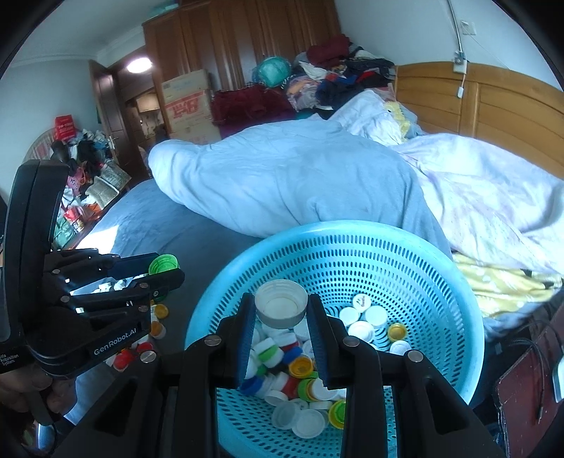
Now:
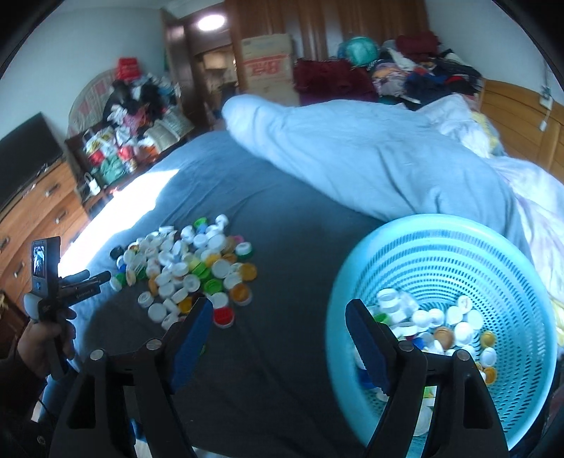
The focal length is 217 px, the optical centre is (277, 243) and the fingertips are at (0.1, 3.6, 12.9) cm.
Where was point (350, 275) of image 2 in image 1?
[214, 298]
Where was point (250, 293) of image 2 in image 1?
[163, 328]
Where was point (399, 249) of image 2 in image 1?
[275, 264]
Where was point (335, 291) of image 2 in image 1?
[199, 313]
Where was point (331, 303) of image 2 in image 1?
[191, 321]
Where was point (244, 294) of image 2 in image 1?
[158, 329]
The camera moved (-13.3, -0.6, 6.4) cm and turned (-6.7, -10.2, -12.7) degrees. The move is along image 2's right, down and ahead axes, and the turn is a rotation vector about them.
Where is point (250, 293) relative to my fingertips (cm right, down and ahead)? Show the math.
Match in image 1: (163, 328)
Lens distortion: too large to triangulate
Estimated depth ≈ 34.0 cm
Right of the camera = (x − centre x) × depth / focal length = (250 − 277) × 34.0 / 217 = -4.2 cm
Down from the camera = (y − centre y) × depth / focal length = (293 − 243) × 34.0 / 217 = 7.8 cm
From the fingertips = (right, down, depth) − fingertips = (-4.2, 7.8, 34.0) − (0.1, 3.6, 12.9) = (-4.3, 4.2, 21.1) cm
Would closing now pinch that exact spot? no
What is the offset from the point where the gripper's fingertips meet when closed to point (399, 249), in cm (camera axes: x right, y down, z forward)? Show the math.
Match in image 1: (275, 264)
Lens distortion: too large to triangulate
Estimated depth ≈ 28.2 cm
Right of the camera ≈ 17.9 cm
Down from the camera ≈ 0.8 cm
From the fingertips = (right, down, depth) − fingertips = (17.9, 0.8, 28.2) − (0.1, 3.6, 12.9) = (17.8, -2.8, 15.3) cm
Would closing now pinch that exact spot? no
